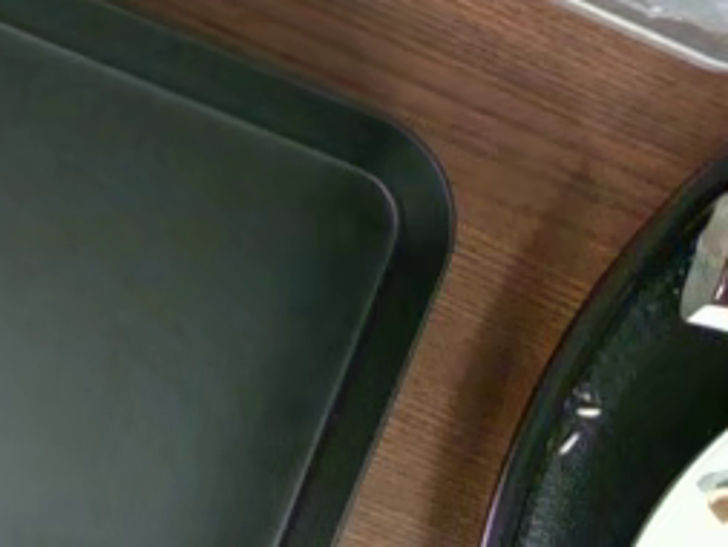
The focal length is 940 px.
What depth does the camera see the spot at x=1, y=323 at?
25.0 cm
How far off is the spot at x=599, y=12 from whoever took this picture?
25.3 cm
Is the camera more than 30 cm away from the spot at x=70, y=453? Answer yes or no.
no
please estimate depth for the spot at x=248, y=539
25.3 cm
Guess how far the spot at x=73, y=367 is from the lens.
25.0 cm
